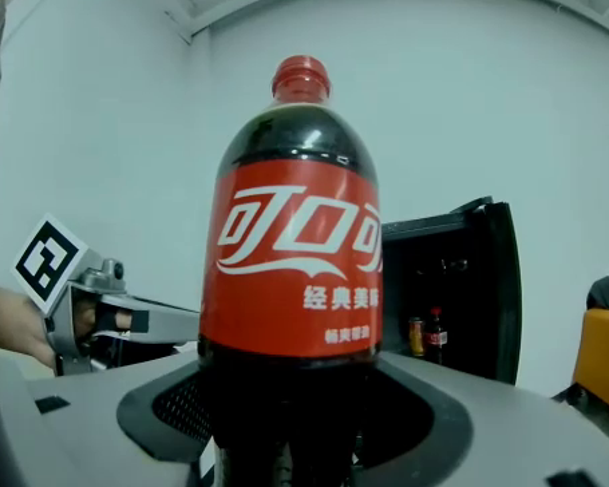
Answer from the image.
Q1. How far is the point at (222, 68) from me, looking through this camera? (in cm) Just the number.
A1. 92

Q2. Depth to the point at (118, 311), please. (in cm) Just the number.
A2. 12

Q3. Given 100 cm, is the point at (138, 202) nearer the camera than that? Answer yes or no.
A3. yes

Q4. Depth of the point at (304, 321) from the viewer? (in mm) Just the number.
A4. 65

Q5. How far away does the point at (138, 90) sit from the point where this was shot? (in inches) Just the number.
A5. 24

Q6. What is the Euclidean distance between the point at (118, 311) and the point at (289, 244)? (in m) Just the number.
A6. 0.17

